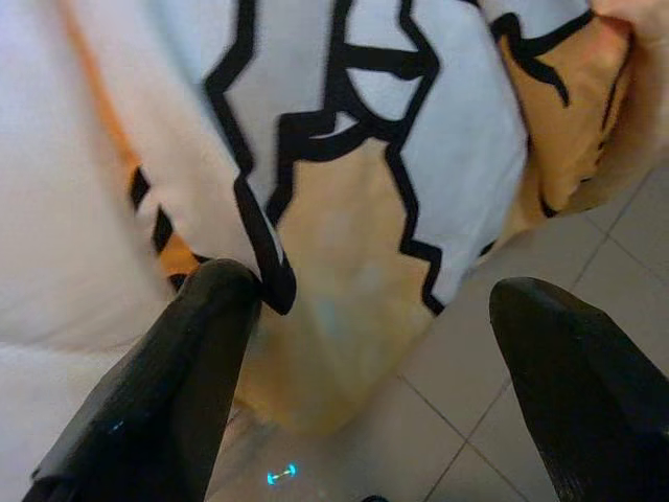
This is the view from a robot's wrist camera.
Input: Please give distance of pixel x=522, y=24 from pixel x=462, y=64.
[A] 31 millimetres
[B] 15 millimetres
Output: [A] 31 millimetres
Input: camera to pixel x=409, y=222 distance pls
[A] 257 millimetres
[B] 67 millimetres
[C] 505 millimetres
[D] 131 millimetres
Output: [D] 131 millimetres
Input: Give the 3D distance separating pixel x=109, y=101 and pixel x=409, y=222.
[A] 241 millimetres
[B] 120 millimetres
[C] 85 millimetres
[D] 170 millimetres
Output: [C] 85 millimetres
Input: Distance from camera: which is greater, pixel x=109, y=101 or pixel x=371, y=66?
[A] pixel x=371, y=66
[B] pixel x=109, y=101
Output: [A] pixel x=371, y=66
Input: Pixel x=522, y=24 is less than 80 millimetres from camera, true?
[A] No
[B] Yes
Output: [A] No
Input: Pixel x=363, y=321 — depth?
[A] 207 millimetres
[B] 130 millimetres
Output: [B] 130 millimetres
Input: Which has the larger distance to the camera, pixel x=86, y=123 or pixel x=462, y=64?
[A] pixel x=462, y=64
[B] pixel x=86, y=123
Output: [A] pixel x=462, y=64
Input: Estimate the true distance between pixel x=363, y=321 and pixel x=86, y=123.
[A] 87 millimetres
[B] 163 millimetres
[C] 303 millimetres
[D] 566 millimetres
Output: [A] 87 millimetres
